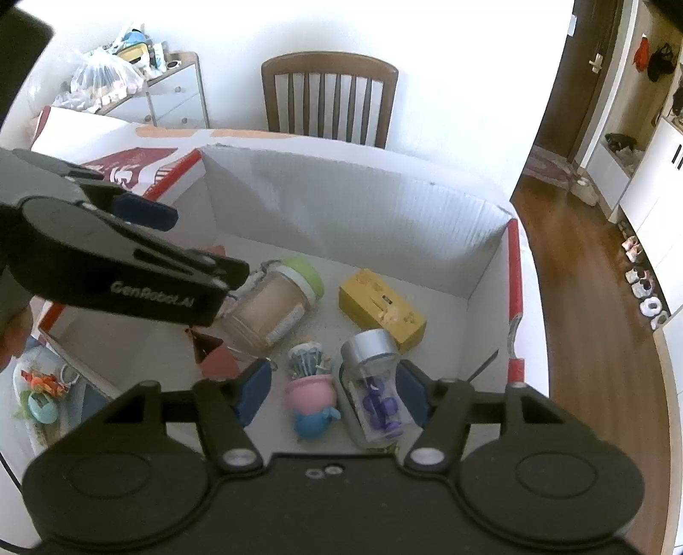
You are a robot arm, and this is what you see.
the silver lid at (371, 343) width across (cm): 1.8
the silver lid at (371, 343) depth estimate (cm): 20.2
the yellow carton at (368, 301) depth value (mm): 251
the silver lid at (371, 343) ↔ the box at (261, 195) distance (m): 0.171
